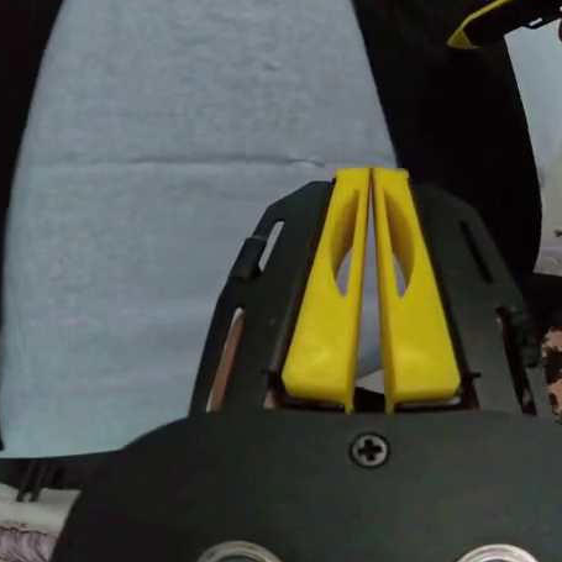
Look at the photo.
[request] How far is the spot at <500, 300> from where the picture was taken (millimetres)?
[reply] 71
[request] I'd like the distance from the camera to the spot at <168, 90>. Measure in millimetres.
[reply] 179
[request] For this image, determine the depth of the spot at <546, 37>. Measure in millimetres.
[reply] 258
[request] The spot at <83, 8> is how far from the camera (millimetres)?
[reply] 156
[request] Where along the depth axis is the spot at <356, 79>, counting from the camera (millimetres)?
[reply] 206
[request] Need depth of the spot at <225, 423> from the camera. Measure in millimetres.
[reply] 62
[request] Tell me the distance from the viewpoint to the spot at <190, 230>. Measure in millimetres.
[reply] 193
